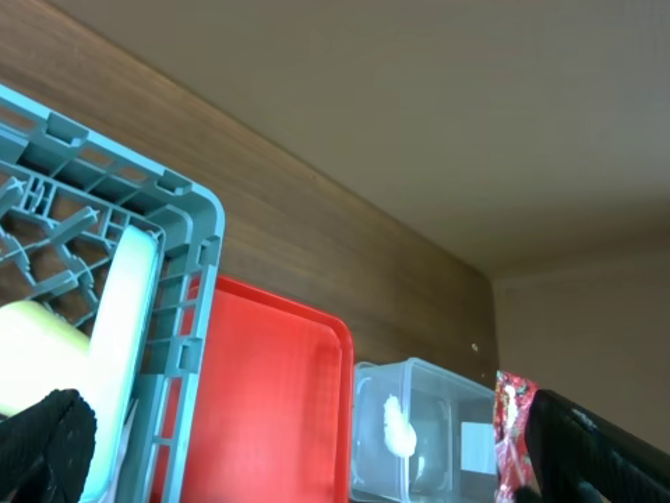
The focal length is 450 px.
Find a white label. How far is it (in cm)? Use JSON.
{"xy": [479, 435], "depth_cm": 76.8}
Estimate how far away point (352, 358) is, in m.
0.642
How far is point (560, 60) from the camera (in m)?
0.471
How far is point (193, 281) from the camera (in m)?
0.410
